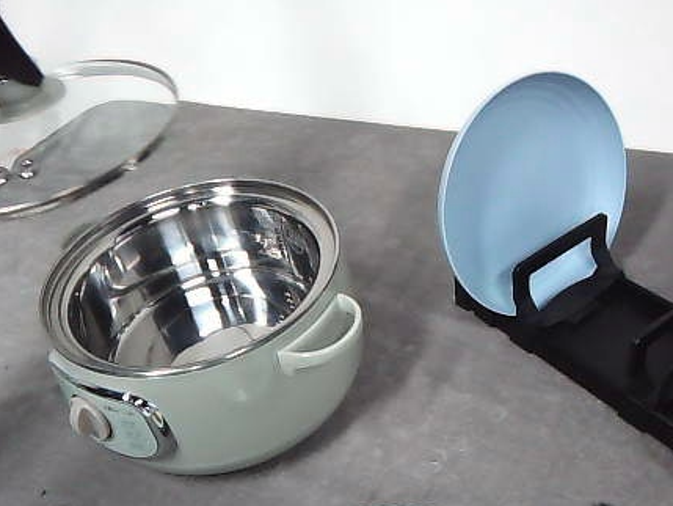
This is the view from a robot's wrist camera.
Length of the straight line joining the sage-green steamer at pixel (245, 395) and the black dish rack at pixel (669, 363)? A rough figure will do.
33 centimeters
Determine the physical width of the sage-green steamer at pixel (245, 395). A rough figure will do.
22 centimeters
From this vantage point, how far off is the blue plate at pixel (535, 181)? A rough figure will do.
62 centimeters
